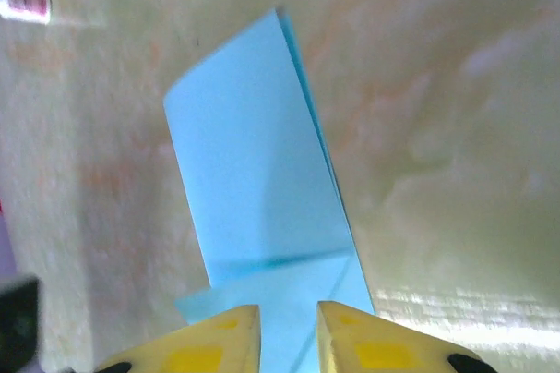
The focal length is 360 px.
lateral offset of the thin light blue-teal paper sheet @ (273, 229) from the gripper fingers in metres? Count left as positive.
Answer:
0.005
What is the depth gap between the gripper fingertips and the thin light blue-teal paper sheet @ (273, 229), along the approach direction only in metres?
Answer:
0.073
